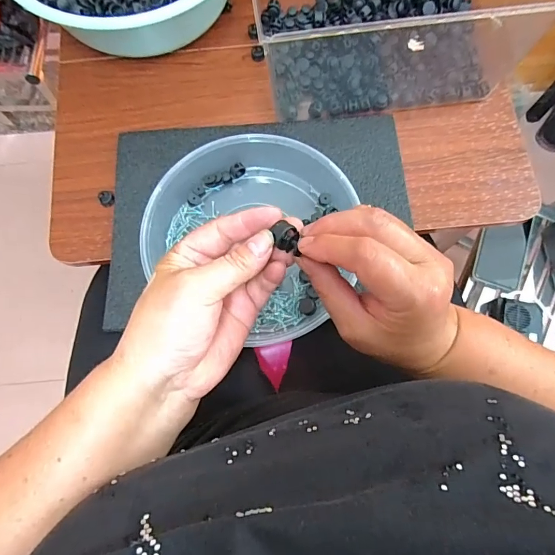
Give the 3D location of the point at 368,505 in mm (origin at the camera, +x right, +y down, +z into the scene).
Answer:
(32, 80, 137)

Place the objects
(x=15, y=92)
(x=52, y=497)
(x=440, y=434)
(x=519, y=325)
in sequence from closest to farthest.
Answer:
(x=440, y=434), (x=52, y=497), (x=519, y=325), (x=15, y=92)

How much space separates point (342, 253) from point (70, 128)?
0.460 metres

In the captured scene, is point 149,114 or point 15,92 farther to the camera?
point 15,92

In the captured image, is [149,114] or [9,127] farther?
[9,127]

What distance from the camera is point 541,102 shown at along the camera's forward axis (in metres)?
1.161

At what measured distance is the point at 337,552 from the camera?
0.426 ft

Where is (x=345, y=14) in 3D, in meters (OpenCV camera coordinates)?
(0.092, -0.357, 0.530)

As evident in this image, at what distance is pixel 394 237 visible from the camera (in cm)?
21.2

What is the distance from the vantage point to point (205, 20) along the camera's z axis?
21.57 inches

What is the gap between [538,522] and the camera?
12.9 cm

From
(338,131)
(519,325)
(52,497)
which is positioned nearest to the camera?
(52,497)

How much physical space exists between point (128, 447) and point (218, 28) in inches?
22.87

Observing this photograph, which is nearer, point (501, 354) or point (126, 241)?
point (501, 354)

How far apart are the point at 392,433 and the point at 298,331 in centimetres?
21.3

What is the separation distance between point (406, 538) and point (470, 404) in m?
0.079

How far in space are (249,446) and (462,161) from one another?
44.6 cm

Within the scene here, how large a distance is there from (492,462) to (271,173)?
0.383m

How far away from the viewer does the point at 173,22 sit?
1.754ft

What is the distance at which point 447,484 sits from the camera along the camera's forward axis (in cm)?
14.2

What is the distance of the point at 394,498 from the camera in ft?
0.458

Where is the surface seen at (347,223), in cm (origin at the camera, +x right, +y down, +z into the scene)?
(3.9, -3.0, 21.9)

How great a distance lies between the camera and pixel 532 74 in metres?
1.204
